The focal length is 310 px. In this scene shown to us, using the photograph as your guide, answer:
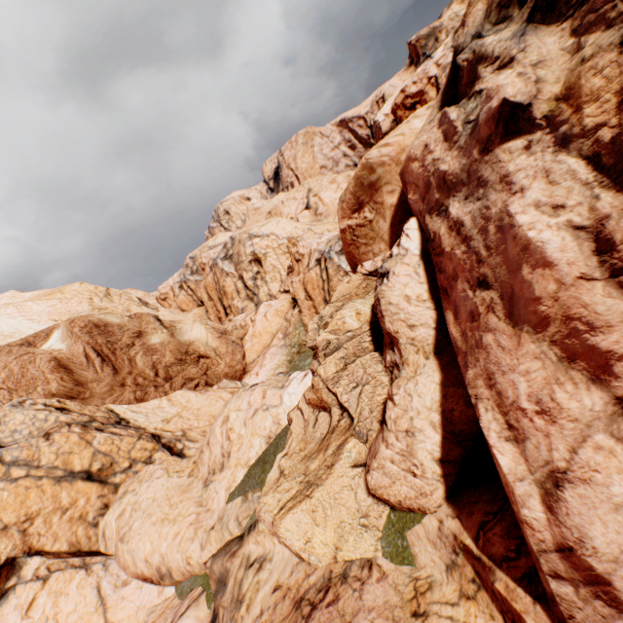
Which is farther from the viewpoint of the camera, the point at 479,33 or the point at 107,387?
the point at 107,387

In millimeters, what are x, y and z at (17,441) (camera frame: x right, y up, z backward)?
(-13655, -6026, -14445)

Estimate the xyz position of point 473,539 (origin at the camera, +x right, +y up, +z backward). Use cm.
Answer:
(223, -314, -428)

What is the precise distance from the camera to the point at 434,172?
569 centimetres

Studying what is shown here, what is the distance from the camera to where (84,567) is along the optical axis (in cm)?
1141

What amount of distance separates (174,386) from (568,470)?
24.0 metres

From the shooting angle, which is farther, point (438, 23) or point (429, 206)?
point (438, 23)

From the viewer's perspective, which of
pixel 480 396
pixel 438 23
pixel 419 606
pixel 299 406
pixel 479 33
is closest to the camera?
pixel 480 396

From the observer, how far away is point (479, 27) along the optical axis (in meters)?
5.34

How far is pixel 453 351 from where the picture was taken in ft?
17.4

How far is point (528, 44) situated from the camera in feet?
14.3

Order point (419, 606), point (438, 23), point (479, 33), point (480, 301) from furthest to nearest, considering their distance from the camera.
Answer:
1. point (438, 23)
2. point (479, 33)
3. point (419, 606)
4. point (480, 301)

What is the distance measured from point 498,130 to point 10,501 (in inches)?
756

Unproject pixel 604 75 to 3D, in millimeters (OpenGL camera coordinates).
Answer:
(2836, 2288, -3020)

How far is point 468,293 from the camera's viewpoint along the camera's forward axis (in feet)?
14.6

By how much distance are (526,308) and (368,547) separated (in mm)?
5191

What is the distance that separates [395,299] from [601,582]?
4285 mm

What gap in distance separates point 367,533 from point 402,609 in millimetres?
1362

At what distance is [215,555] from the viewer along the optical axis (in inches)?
336

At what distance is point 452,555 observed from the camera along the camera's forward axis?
4.54 meters

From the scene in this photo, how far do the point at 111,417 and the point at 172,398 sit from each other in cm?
421

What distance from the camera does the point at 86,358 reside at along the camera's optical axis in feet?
63.7

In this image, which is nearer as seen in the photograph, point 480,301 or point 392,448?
point 480,301
